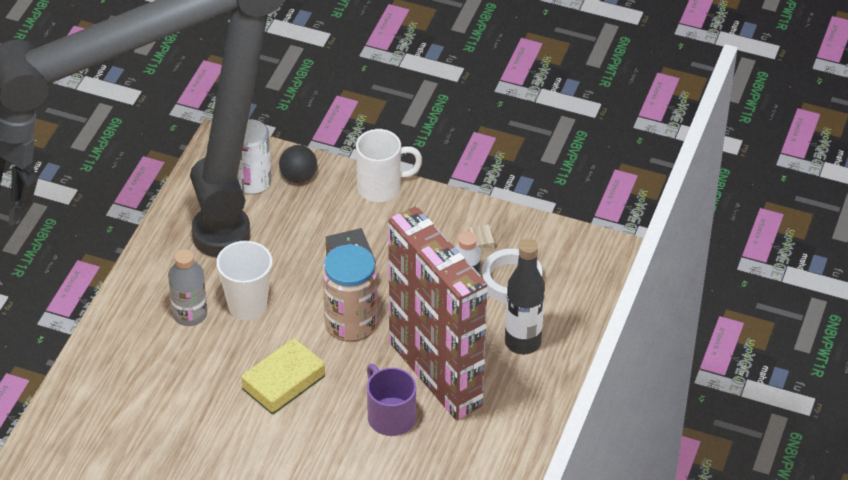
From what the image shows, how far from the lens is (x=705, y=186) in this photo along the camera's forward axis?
3.718 m

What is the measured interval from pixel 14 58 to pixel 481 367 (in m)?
0.860

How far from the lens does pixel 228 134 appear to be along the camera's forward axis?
3.786 m

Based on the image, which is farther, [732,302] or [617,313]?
[732,302]

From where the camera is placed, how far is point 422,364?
3.756 metres

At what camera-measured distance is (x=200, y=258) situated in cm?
396.5

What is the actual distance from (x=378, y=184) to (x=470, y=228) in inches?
6.95

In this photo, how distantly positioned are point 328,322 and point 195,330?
22.0cm

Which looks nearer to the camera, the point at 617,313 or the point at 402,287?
the point at 617,313

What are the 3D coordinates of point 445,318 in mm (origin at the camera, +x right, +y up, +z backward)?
(33, -119, -3595)

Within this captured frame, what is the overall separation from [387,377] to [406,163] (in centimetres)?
153.4

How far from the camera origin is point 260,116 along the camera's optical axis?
5.304m

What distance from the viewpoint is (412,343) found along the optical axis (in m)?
3.755

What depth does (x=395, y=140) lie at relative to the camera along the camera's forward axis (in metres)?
4.025

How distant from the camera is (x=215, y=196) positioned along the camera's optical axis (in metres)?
3.861

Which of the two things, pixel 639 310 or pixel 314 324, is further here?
pixel 314 324

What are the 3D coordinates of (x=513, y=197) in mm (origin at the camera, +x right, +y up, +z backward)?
(195, 93, -5141)
